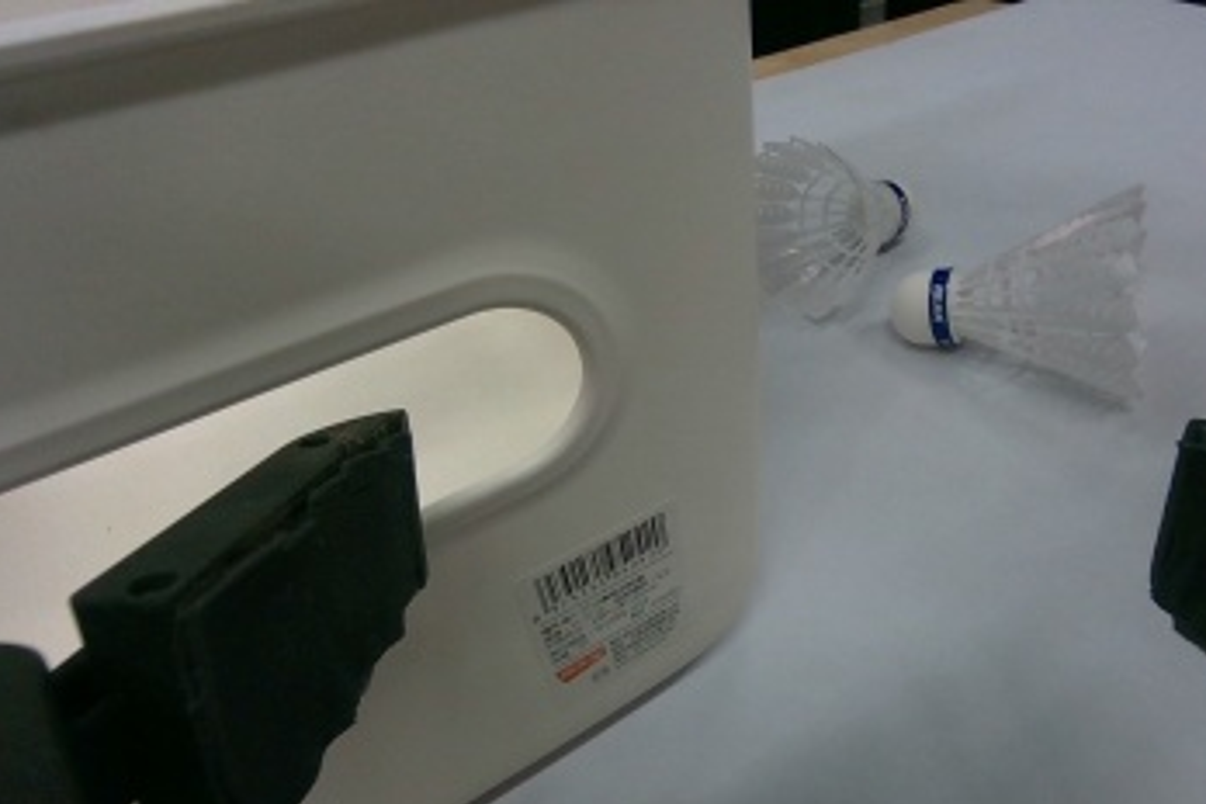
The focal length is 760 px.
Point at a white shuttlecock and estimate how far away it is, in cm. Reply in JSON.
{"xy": [1041, 303], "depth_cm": 23.3}
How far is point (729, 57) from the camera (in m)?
0.106
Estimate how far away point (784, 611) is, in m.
0.188
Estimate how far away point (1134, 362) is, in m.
0.221
